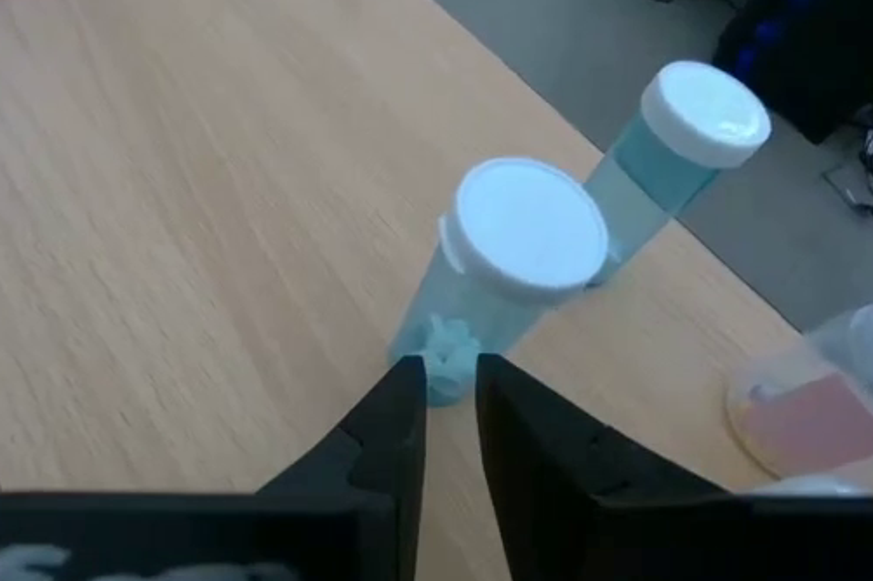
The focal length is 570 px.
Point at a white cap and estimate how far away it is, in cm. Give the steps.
Position in the image: (706, 117)
Endpoints: (661, 70), (748, 158)
Apparent size = √((748 - 661)² + (158 - 70)²) = 124 px
Real size ≈ 2.5 cm
Depth = focal length · real size / apparent size = 570 · 2.5 / 124 = 11.5 cm
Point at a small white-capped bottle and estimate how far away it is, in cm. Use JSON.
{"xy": [520, 253], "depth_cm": 7.9}
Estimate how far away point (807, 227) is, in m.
1.602
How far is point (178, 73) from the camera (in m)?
0.174
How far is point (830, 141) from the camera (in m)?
1.860
